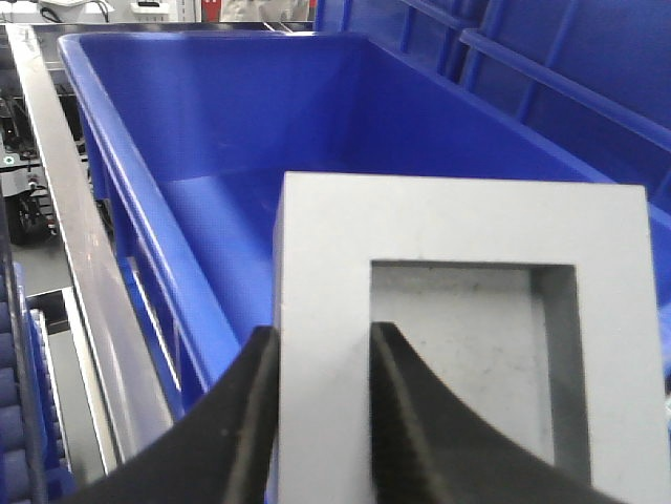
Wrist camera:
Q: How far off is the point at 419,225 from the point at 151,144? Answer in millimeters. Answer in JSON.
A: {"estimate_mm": 501}
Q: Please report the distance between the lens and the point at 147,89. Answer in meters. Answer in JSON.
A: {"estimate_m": 0.528}
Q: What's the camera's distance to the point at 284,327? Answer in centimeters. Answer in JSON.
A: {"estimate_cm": 11.1}
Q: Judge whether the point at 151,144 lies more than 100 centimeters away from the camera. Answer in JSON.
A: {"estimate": false}
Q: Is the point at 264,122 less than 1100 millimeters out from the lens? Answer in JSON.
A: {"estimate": true}
